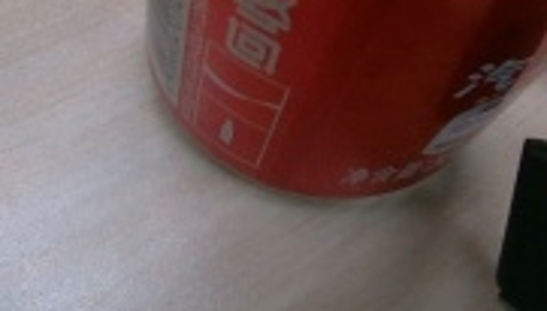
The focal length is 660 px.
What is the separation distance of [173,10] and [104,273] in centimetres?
4.2

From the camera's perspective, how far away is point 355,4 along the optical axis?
2.61 inches

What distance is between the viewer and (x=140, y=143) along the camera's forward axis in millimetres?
108

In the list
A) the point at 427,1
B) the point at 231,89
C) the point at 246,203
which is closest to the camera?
the point at 427,1

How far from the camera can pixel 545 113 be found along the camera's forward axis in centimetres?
12.6

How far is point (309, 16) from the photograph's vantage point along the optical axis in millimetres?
70

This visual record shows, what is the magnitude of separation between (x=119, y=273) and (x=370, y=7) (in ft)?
0.185

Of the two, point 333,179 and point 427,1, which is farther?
point 333,179

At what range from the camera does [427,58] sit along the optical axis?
73 mm

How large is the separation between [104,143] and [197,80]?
0.027m

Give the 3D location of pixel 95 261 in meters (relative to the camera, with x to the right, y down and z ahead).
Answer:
(-0.027, 0.016, 0.099)

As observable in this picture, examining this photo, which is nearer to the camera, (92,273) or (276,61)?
(276,61)

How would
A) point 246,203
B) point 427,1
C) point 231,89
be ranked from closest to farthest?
point 427,1, point 231,89, point 246,203

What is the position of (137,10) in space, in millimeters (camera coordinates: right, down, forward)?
(-25, -27, 120)

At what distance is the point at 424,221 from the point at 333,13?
5.4 cm

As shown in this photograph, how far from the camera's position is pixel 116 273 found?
0.099m

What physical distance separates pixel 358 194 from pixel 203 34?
0.038 meters

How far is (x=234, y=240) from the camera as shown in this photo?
4.13 inches

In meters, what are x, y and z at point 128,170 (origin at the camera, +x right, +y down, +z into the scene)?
(-0.024, 0.003, 0.106)

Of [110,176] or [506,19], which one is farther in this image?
[110,176]

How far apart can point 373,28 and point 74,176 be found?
0.057 metres

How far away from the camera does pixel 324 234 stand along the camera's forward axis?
0.108 metres

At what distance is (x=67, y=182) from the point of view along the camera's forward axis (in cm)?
10.3
